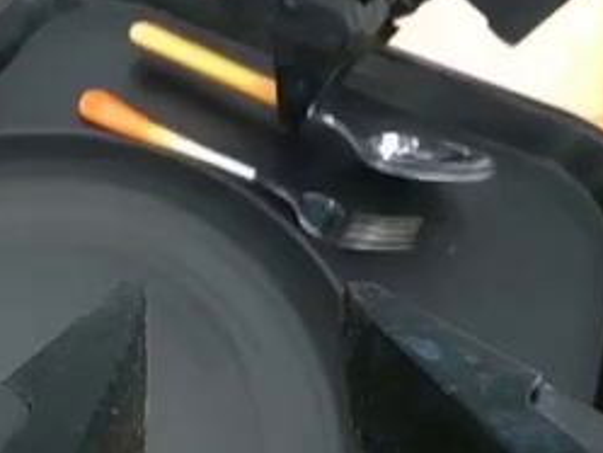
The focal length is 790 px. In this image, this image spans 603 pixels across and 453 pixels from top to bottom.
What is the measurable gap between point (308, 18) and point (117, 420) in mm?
214

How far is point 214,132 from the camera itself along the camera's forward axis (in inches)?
15.36

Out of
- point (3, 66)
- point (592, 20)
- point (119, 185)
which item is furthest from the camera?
point (592, 20)

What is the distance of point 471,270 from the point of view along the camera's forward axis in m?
0.374

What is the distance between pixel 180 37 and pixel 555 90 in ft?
0.697

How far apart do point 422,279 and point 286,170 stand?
3.21 inches

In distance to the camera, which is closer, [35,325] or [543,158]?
[35,325]

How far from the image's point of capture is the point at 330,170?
0.391m

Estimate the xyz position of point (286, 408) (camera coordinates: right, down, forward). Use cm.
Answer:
(-0.7, 6.9, 30.5)

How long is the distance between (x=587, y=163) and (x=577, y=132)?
0.054 ft

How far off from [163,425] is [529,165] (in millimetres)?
232

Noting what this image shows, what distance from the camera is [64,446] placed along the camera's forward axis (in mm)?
61

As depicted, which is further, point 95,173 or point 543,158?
point 543,158

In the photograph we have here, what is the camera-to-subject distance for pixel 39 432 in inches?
2.47

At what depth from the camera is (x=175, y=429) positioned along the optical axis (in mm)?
297

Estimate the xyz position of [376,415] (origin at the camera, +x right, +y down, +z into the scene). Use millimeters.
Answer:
(8, 22, 96)

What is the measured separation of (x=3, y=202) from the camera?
326 mm

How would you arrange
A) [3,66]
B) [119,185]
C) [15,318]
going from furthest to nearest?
1. [3,66]
2. [119,185]
3. [15,318]

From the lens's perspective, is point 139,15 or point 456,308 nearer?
point 456,308

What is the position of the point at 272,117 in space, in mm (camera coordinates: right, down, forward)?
(-16, -56, 403)

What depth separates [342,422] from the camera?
0.303 metres

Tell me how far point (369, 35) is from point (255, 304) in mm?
119

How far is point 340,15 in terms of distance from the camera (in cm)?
26.3
